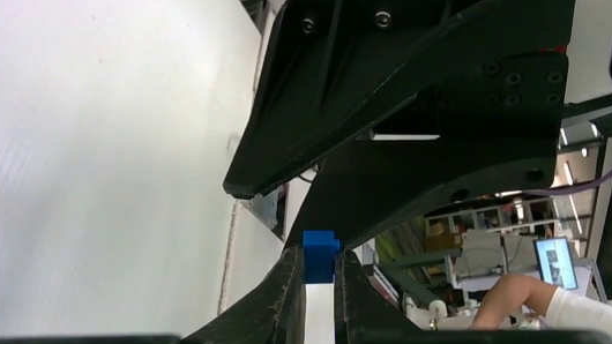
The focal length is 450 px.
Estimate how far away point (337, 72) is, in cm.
15.8
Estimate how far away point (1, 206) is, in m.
0.305
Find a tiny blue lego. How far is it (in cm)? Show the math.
Pixel: (320, 242)
Edges: (321, 231), (321, 283)
Apparent size = 283 - 231 = 52 px
Real size ≈ 1.7 cm
Depth = focal length × real size / apparent size = 450 × 1.7 / 52 = 14.7 cm
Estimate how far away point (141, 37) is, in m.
0.470
